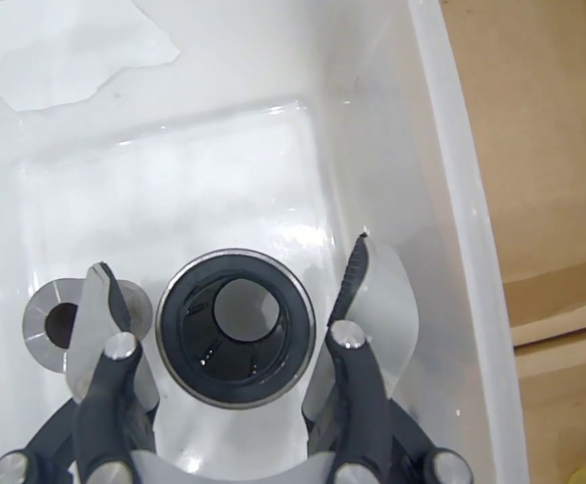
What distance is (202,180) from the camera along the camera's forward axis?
0.172m

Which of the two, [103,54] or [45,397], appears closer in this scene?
[103,54]

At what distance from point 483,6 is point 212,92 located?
15.8 centimetres

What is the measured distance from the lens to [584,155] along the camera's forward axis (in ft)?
0.614

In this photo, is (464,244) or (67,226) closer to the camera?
(464,244)

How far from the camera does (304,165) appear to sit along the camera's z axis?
0.176 meters

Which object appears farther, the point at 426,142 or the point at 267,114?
the point at 267,114

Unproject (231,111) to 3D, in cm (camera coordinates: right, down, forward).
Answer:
(-3.4, -6.9, 17.4)

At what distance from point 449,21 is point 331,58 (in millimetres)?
92

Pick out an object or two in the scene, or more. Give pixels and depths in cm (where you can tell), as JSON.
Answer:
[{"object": "clear plastic bin", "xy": [423, 87]}, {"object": "small silver sleeve", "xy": [52, 325], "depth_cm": 11.3}]

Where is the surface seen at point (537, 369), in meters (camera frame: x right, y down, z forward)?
(0.078, 0.041, 0.108)

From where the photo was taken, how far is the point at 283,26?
129mm

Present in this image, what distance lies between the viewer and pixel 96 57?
0.115 metres

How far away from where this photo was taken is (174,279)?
101 mm

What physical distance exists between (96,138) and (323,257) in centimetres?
13.8

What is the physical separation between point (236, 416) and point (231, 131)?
0.495ft

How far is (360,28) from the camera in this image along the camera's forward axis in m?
0.113

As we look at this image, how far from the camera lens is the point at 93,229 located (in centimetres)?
16.6
